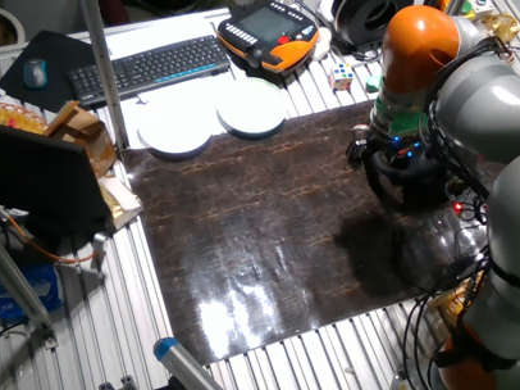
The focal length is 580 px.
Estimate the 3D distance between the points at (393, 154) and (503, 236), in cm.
60.9
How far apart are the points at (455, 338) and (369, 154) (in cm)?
46.5
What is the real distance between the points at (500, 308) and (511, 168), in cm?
24.2
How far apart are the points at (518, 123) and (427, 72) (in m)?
0.226
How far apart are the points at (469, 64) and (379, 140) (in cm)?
35.4
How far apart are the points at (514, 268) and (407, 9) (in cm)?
46.8
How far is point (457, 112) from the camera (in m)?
0.856
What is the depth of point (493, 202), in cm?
74.8
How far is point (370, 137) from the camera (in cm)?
123.2
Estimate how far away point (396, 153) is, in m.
1.314
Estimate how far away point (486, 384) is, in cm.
93.7
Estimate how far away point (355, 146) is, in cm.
124.2
